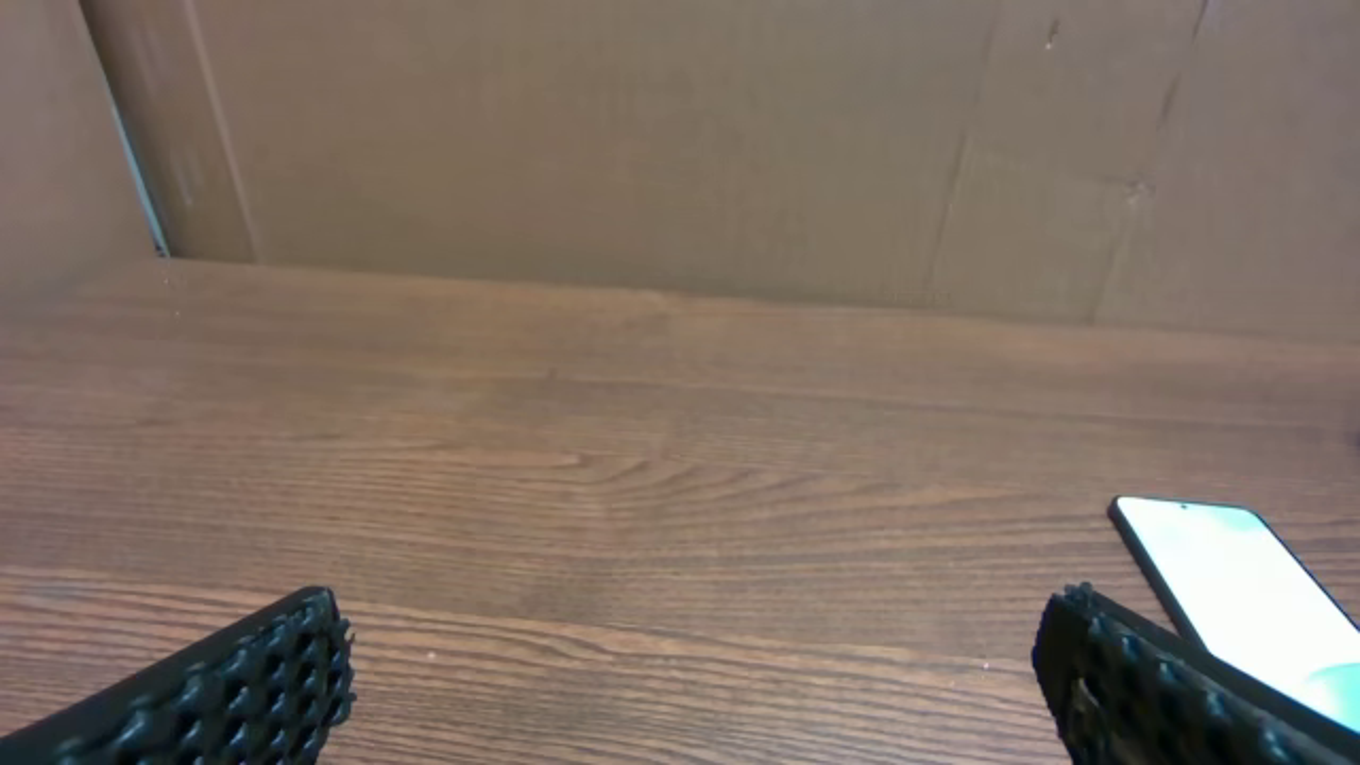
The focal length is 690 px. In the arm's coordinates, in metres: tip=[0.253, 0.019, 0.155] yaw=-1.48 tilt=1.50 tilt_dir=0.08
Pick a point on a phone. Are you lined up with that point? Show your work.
Phone: at (1244, 598)
Where the gripper would land if lowered vertically: below the picture
Error right in the picture ≈ 0.271 m
Error up in the picture ≈ 0.159 m
Picture right, in the arm's axes = (cos(yaw), sin(yaw)) = (cos(-1.48), sin(-1.48)) = (0.091, -0.996)
Picture up, in the arm's axes = (-sin(yaw), cos(yaw)) = (0.996, 0.091)
Move = error right * picture right + error up * picture up = 0.271 * (0.091, -0.996) + 0.159 * (0.996, 0.091) = (0.183, -0.255) m
Target = tip + move = (0.253, 0.019) + (0.183, -0.255) = (0.436, -0.236) m
Distance to move = sqrt(0.183^2 + (-0.255)^2) = 0.314 m
Lined up (within 0.02 m)? 0.314 >= 0.02, so no
